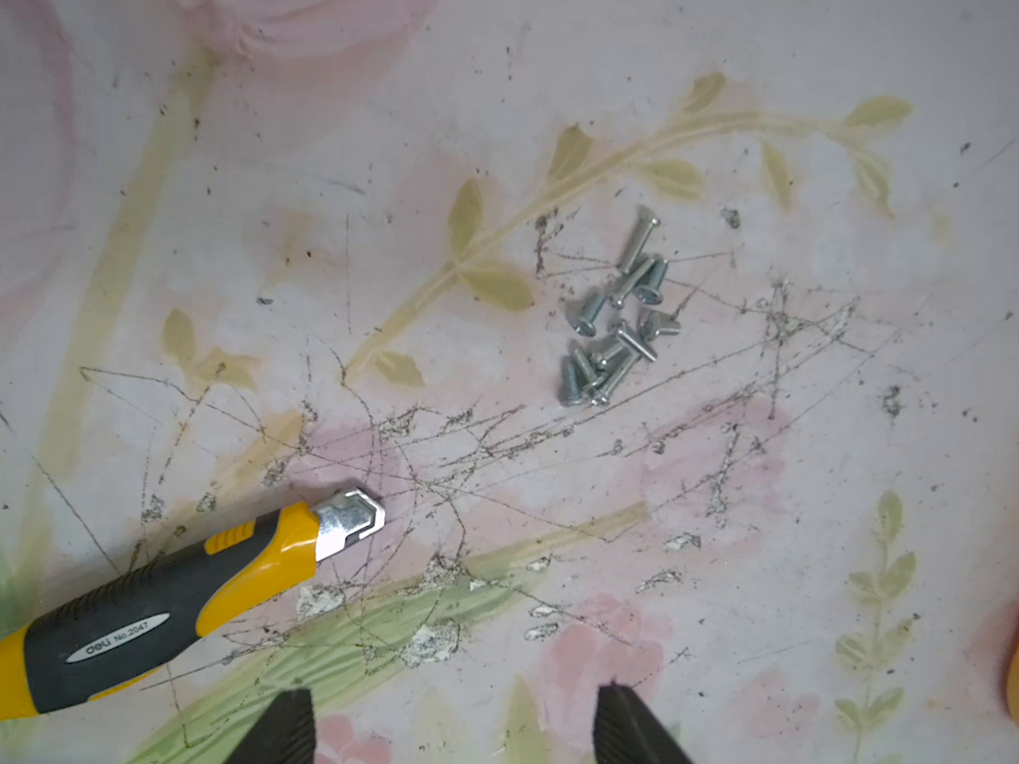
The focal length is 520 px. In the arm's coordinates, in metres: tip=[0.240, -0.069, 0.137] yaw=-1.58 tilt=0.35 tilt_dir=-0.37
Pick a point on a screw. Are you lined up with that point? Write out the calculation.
Screw: at (647, 224)
Where the gripper would land: (417, 510)
Offset right in the image ≈ 0.090 m
Offset up in the image ≈ 0.106 m
Image right, in the arm's axes = (cos(yaw), sin(yaw)) = (cos(-1.58), sin(-1.58)) = (-0.009, -1.000)
Image up, in the arm's axes = (-sin(yaw), cos(yaw)) = (1.000, -0.009)
Move = offset right * image right + offset up * image up = 0.090 * (-0.009, -1.000) + 0.106 * (1.000, -0.009) = (0.105, -0.091) m
Goal = tip + move = (0.240, -0.069) + (0.105, -0.091) = (0.345, -0.160) m
Length of the move = sqrt(0.105^2 + (-0.091)^2) = 0.139 m
Lined up (within 0.02 m)? 0.139 >= 0.02, so no
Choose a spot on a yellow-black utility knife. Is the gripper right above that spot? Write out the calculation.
Yellow-black utility knife: at (90, 646)
Where the gripper would land: (417, 510)
Offset right in the image ≈ -0.120 m
Offset up in the image ≈ -0.036 m
Image right, in the arm's axes = (cos(yaw), sin(yaw)) = (cos(-1.58), sin(-1.58)) = (-0.009, -1.000)
Image up, in the arm's axes = (-sin(yaw), cos(yaw)) = (1.000, -0.009)
Move = offset right * image right + offset up * image up = -0.120 * (-0.009, -1.000) + (-0.036) * (1.000, -0.009) = (-0.035, 0.120) m
Goal = tip + move = (0.240, -0.069) + (-0.035, 0.120) = (0.205, 0.051) m
Length of the move = sqrt((-0.035)^2 + 0.120^2) = 0.125 m
Lined up (within 0.02 m)? 0.125 >= 0.02, so no
